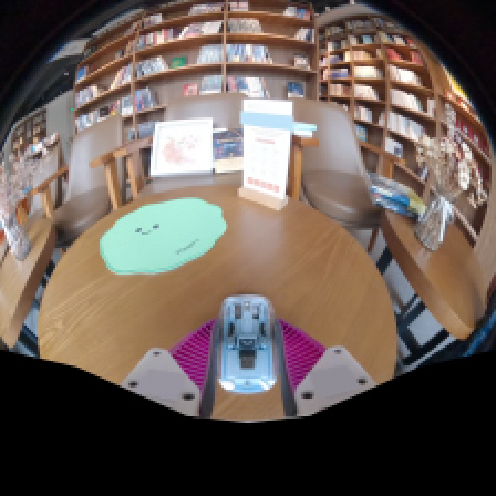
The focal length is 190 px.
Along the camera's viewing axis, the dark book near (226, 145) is 80.7 cm out.
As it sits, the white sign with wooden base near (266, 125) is 20.5 cm tall.
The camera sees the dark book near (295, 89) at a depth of 139.6 cm.
